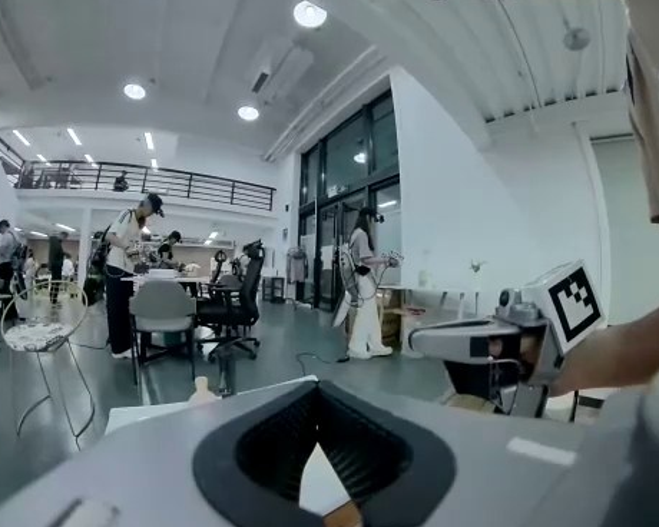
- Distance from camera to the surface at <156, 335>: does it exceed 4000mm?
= nope
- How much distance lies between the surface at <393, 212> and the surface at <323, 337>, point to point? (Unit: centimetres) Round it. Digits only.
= 236
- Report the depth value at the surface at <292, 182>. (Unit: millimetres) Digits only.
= 5758
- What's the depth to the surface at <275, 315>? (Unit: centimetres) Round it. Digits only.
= 397
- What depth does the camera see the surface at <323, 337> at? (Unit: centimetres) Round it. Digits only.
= 280
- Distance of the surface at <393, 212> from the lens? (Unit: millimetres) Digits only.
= 3623
